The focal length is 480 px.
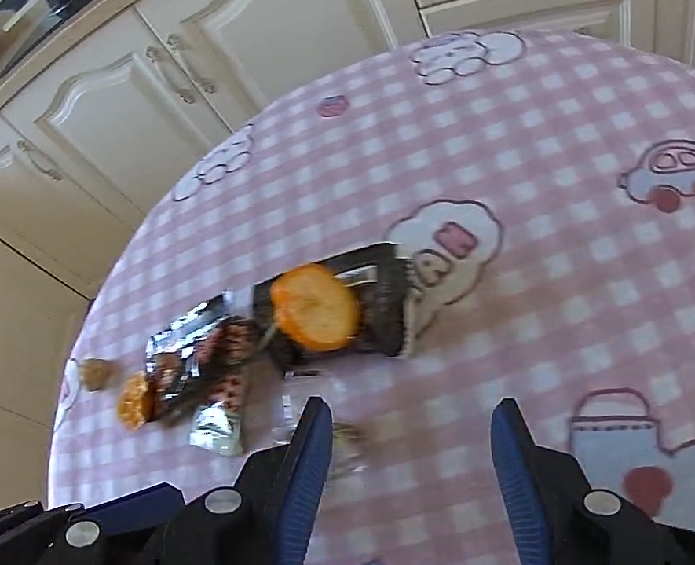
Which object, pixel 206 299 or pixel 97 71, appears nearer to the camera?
pixel 206 299

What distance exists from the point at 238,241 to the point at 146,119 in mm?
684

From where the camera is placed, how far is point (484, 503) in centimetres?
17.8

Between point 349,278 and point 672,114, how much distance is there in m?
0.206

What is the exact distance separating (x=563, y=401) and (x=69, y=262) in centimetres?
139.7

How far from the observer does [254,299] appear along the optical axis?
9.83 inches

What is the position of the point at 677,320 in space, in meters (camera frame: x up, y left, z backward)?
(-0.016, -0.143, -0.176)

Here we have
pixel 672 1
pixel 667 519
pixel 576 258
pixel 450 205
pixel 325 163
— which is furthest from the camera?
pixel 672 1

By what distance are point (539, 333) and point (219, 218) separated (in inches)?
8.69

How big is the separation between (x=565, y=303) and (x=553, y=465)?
134 millimetres

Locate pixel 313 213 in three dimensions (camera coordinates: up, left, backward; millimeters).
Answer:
(41, 21, -290)

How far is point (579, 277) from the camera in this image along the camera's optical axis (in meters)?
0.205

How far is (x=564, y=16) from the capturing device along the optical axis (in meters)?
0.651

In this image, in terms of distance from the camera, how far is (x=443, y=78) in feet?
0.988

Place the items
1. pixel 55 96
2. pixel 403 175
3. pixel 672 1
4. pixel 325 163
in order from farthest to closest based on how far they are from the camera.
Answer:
1. pixel 55 96
2. pixel 672 1
3. pixel 325 163
4. pixel 403 175

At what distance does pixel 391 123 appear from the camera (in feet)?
0.978

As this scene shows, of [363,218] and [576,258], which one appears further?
[363,218]

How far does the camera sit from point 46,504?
103.0cm

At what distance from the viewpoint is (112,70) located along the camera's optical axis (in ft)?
2.389

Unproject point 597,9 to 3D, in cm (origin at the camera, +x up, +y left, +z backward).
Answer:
(45.9, -39.7, -63.1)

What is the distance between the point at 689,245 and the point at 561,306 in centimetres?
7.2

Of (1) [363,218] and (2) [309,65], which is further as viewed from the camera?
(2) [309,65]

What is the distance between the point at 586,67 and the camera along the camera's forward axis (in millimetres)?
258
